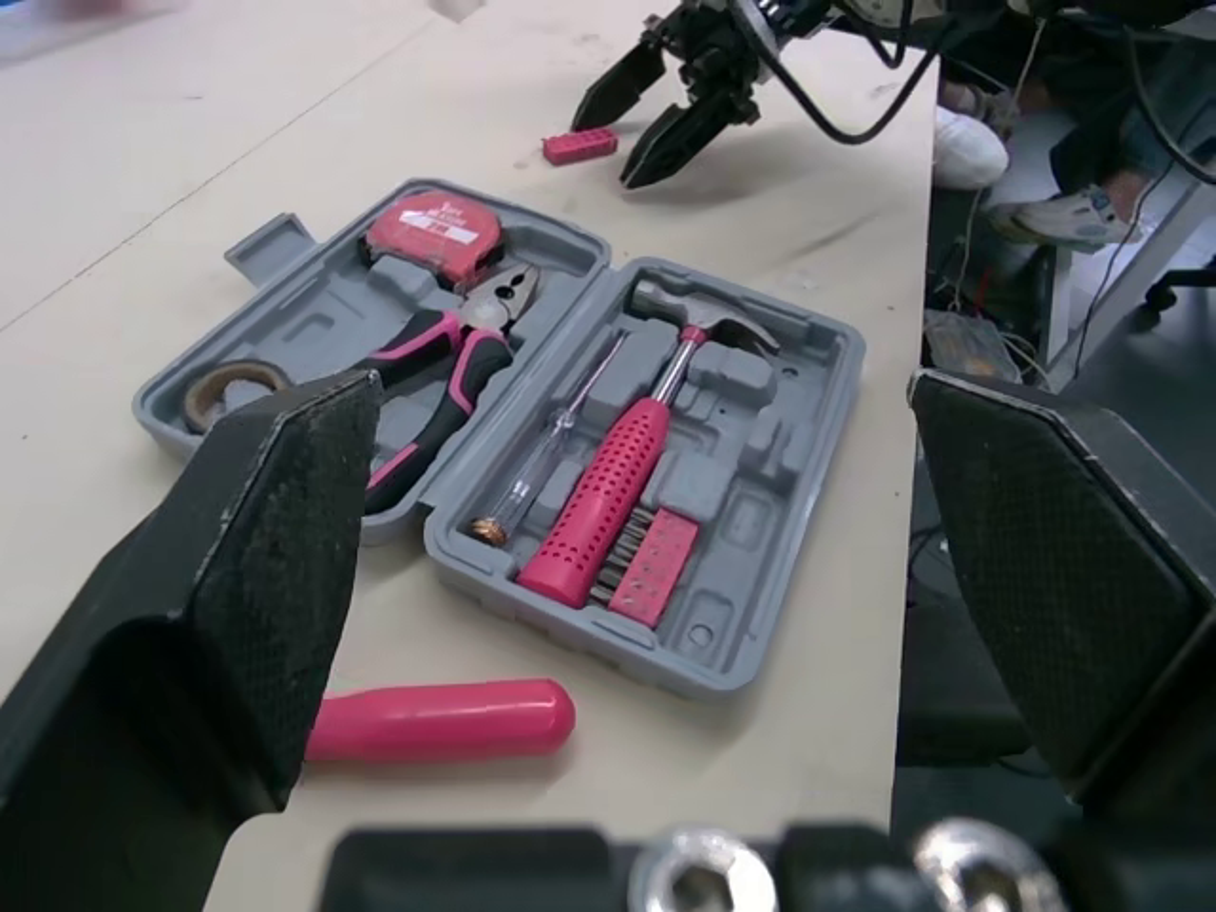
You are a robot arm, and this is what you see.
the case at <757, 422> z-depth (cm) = 30.9
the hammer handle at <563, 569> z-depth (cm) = 24.6
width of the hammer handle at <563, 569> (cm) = 2.0
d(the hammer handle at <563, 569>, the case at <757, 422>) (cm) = 11.1
